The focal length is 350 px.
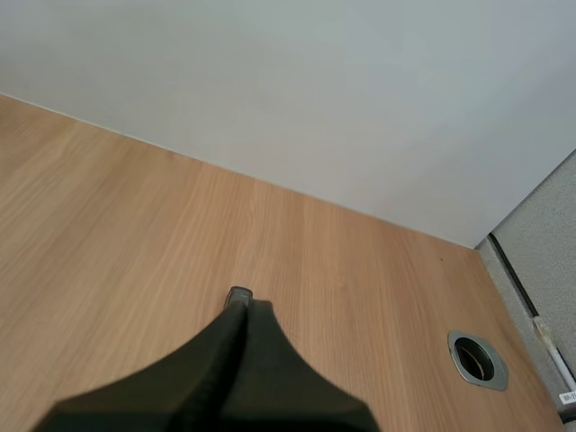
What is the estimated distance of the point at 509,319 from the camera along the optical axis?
513 millimetres

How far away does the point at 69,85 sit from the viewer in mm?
464

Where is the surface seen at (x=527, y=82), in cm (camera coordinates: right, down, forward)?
(29.5, -17.1, 42.9)

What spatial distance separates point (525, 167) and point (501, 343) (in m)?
0.26

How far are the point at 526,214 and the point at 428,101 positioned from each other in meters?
0.26

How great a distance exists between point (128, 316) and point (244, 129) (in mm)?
287

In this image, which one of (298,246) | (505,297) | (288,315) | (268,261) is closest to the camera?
(288,315)

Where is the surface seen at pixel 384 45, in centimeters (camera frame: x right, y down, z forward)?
(11.1, -20.5, 40.7)

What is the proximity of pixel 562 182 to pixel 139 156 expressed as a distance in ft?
1.98

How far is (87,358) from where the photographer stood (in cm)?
28.7

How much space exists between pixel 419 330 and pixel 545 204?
28.0 centimetres

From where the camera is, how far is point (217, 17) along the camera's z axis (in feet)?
1.30

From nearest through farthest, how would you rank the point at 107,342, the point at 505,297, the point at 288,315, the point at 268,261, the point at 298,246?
the point at 107,342, the point at 288,315, the point at 268,261, the point at 298,246, the point at 505,297

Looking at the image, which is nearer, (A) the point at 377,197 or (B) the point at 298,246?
(B) the point at 298,246

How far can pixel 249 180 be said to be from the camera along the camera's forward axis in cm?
53.5

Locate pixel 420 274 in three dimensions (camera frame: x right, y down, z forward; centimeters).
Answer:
(19.4, 8.2, 51.6)

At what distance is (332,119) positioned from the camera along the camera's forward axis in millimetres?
472

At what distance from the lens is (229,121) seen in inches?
19.06

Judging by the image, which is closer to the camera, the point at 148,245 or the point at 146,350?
the point at 146,350

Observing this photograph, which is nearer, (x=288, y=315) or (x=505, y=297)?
(x=288, y=315)

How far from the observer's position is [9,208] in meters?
0.36

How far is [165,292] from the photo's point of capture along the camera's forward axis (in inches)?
13.94

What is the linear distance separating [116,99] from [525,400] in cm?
64.9
